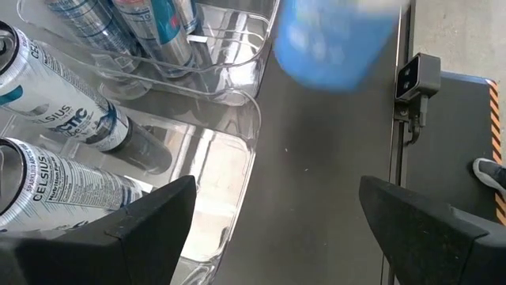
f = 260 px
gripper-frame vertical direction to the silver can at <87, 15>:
Up.
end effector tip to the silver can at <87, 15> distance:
27.4 cm.
